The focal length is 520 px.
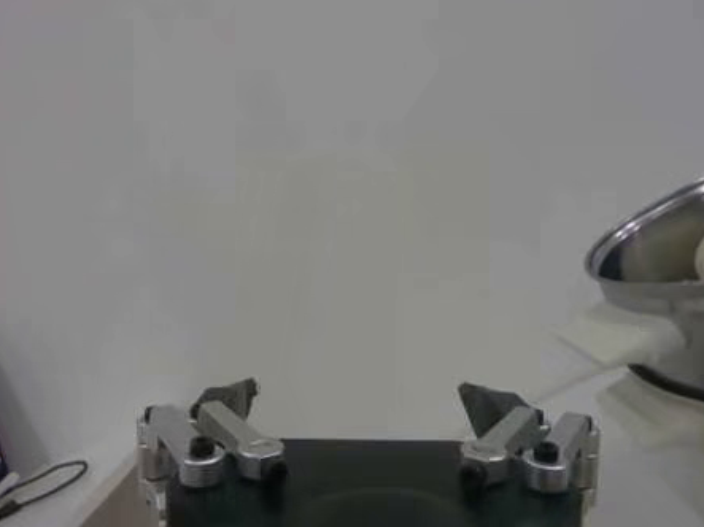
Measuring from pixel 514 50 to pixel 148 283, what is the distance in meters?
0.572

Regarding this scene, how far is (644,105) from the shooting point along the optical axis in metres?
0.647

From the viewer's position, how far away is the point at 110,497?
52.7cm

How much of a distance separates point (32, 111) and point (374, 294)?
21.13 inches

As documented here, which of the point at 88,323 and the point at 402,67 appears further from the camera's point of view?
the point at 88,323

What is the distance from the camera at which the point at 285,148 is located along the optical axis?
69.1 cm

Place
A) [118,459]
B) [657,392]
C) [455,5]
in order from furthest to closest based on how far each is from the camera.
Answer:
[455,5]
[118,459]
[657,392]

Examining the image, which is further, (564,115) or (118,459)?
(564,115)

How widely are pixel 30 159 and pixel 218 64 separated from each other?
0.983ft

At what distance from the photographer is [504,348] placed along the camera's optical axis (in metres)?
0.698

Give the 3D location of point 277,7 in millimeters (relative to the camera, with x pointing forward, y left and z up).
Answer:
(671, 97, 332)

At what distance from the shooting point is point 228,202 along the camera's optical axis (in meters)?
0.704

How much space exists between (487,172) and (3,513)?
69.5cm

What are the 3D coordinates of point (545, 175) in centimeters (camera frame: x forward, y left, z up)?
(67.0, -24.6, 11.2)

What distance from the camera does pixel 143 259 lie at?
0.720 m

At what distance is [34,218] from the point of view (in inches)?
28.55

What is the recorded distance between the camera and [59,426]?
29.67 inches

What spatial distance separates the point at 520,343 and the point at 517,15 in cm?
41.7

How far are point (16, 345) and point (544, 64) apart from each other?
822mm

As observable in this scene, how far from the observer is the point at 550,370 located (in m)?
0.697

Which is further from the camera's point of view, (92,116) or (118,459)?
(92,116)

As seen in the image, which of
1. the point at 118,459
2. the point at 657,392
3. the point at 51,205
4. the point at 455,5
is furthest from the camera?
the point at 51,205

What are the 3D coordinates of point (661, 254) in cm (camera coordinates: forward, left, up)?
(44.4, -26.1, 0.7)
